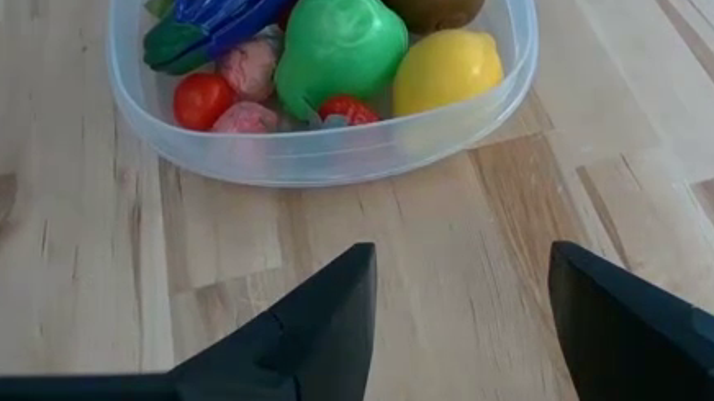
[INFO] pixel (361, 388) camera range: 9.4cm
[INFO] pixel (259, 323) depth from viewpoint: 7.4cm
[INFO] estimated depth of pixel (680, 76): 24.5cm
[INFO] pixel (361, 388) → pixel (382, 318) length: 11.0cm
[INFO] viewer distance to pixel (524, 225): 21.6cm
[INFO] pixel (382, 318) distance from viewpoint: 20.3cm
[INFO] pixel (573, 131) distance from lens: 23.4cm
[INFO] depth to pixel (513, 90): 21.4cm
